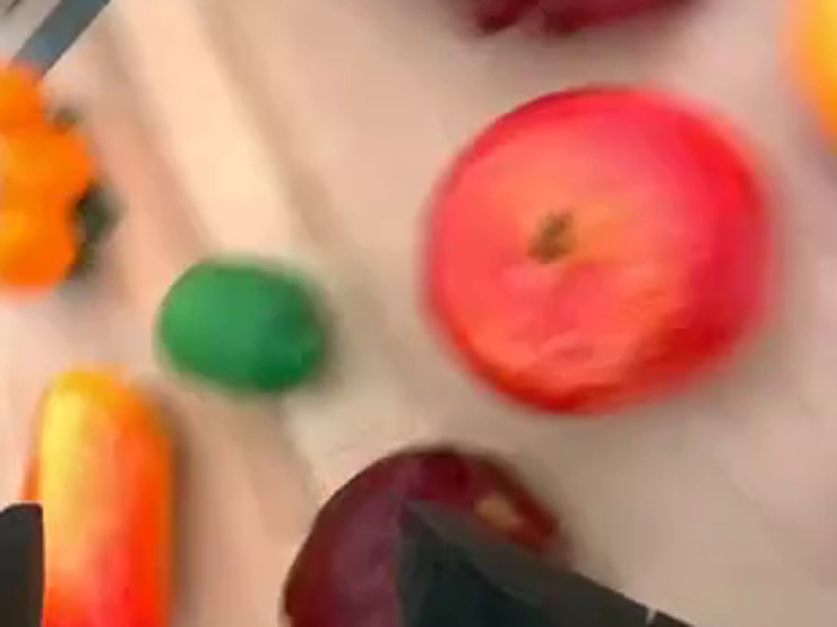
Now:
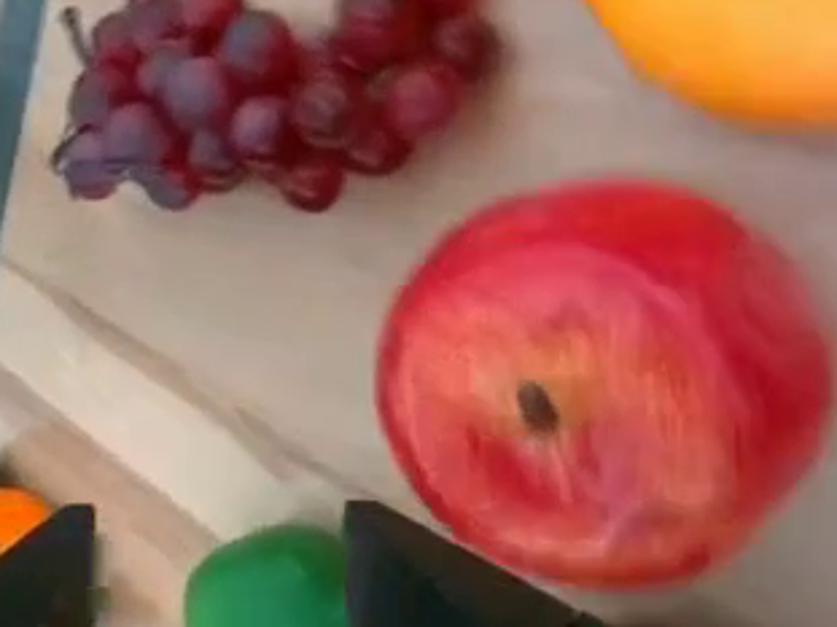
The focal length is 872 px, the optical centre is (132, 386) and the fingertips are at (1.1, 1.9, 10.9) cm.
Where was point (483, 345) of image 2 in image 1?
[545, 179]
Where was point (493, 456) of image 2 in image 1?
[498, 260]
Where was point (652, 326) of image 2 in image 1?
[669, 224]
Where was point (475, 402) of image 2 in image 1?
[511, 215]
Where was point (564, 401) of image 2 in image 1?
[577, 243]
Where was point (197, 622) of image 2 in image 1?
[172, 313]
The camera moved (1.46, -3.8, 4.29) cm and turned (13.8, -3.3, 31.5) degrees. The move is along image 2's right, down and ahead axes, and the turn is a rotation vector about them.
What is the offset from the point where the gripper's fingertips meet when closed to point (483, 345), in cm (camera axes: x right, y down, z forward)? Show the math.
Match in image 1: (545, 179)
Lens distortion: small
With the camera's turn undone = (545, 179) rotated by (-13.8, 3.3, -31.5) degrees = (470, 189)
Disparity in y = 189 - 345 = -156 px
Pixels from centre = 189 - 386 = -197 px
Depth = (focal length · move down - pixels from centre · move ahead) / disparity = (872 · (-3.8) - (-197) · 4.29) / (-156) = (-3313.6 - (-845.13)) / (-156) = -2468.47 / (-156) = 15.8 cm
Right of the camera = (x - centre x) · depth / focal length = (483 - 132) · 15.8 / 872 = 6.4 cm
Down from the camera = (y - centre y) · depth / focal length = (345 - 386) · 15.8 / 872 = -0.7 cm
Offset = (right, down, depth) - fingertips = (6.4, -0.7, 15.8) - (1.1, 1.9, 10.9) = (5.3, -2.6, 4.9) cm
Is that point where the fingertips would close? no
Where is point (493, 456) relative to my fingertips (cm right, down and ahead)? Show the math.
Match in image 1: (498, 260)
Lens distortion: small
With the camera's turn undone = (498, 260) rotated by (-13.8, 3.3, -31.5) degrees = (479, 275)
Disparity in y = 275 - 456 = -181 px
Pixels from centre = 275 - 386 = -111 px
Depth = (focal length · move down - pixels from centre · move ahead) / disparity = (872 · (-3.8) - (-111) · 4.29) / (-181) = (-3313.6 - (-476.19)) / (-181) = -2837.41 / (-181) = 15.7 cm
Right of the camera = (x - centre x) · depth / focal length = (493 - 132) · 15.7 / 872 = 6.5 cm
Down from the camera = (y - centre y) · depth / focal length = (456 - 386) · 15.7 / 872 = 1.3 cm
Offset = (right, down, depth) - fingertips = (6.5, 1.3, 15.7) - (1.1, 1.9, 10.9) = (5.4, -0.6, 4.8) cm
Is that point where the fingertips would close? no
